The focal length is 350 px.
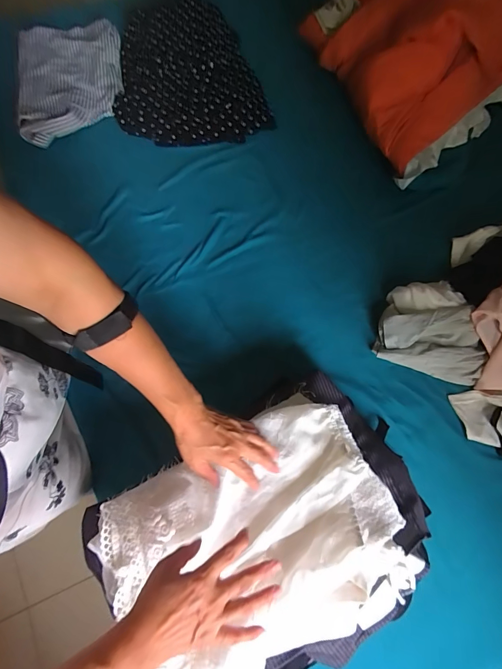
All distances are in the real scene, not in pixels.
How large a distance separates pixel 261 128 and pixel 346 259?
1.379 ft

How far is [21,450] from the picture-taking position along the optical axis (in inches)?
14.79

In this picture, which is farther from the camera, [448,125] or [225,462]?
[448,125]

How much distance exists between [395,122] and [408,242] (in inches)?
11.28

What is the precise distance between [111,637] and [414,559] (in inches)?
15.62

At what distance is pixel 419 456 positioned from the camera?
26.40 inches

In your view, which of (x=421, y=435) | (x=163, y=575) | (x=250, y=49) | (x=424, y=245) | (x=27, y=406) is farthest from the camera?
(x=250, y=49)

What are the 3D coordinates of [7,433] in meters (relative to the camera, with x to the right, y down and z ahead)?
(-0.247, 0.101, 0.357)

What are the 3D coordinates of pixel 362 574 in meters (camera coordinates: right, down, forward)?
(0.146, 0.315, 0.449)

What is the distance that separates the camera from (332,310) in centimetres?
77.4

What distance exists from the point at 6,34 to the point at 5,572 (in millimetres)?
1547

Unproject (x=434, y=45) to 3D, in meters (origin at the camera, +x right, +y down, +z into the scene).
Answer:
(0.406, -0.637, 0.804)

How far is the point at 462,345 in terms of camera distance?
716 millimetres

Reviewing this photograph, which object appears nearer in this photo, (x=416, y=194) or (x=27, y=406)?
(x=27, y=406)

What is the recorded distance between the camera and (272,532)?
0.469m

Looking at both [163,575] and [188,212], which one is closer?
[163,575]

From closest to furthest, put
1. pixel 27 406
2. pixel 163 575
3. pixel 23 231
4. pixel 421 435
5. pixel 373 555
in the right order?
pixel 23 231, pixel 163 575, pixel 27 406, pixel 373 555, pixel 421 435

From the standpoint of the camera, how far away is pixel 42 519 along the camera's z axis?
53.4 cm

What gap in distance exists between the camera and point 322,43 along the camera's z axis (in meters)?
0.946

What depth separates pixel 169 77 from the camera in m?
0.916

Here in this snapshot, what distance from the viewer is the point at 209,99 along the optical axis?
2.972ft

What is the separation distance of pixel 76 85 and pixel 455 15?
89.0 centimetres

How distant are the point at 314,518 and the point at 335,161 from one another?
2.728ft
